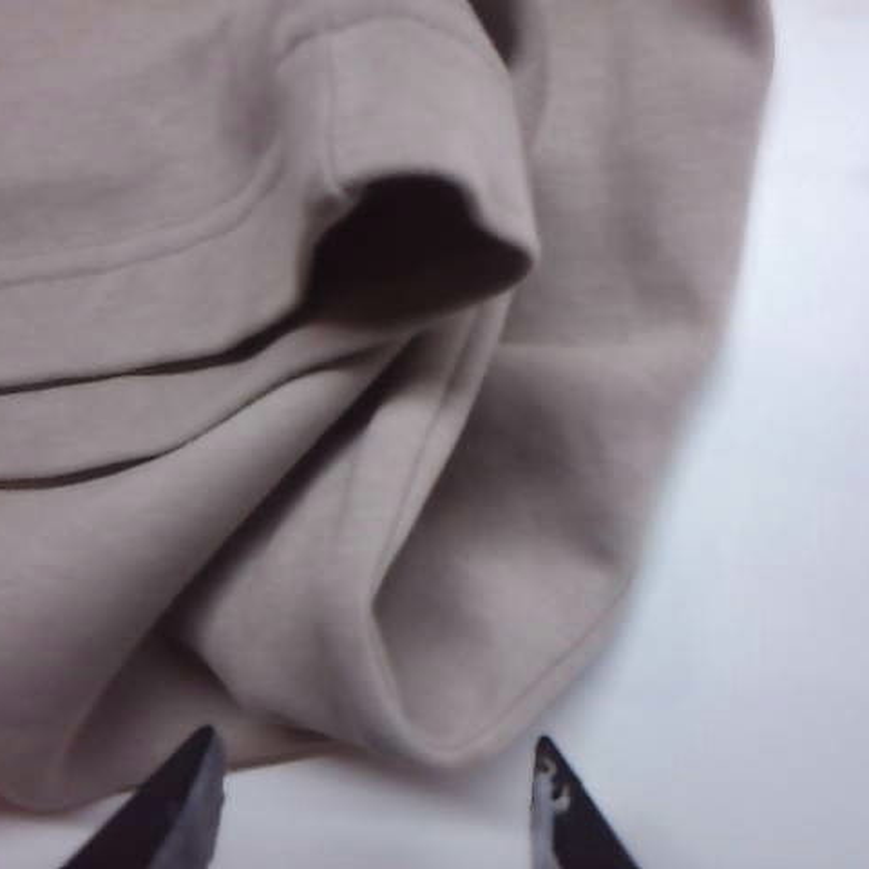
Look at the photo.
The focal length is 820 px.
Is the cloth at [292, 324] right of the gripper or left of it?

left

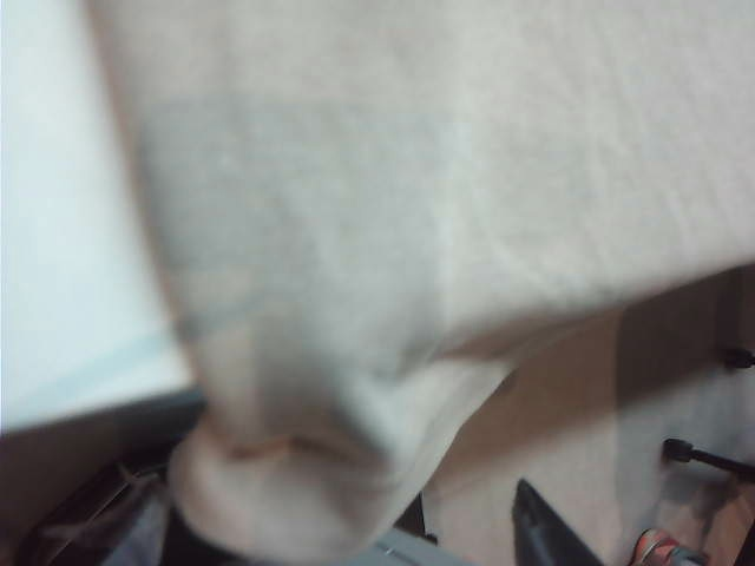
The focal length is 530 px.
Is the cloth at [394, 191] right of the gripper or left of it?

right

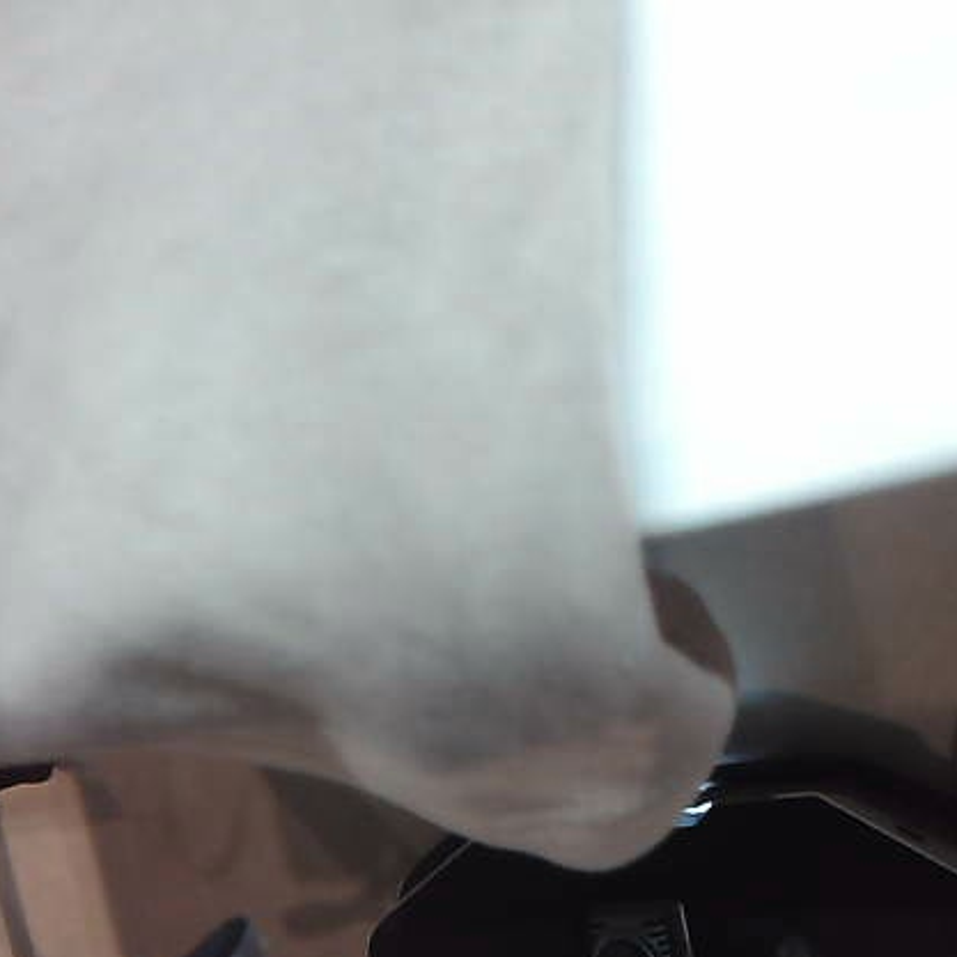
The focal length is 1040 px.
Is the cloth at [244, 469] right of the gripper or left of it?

left

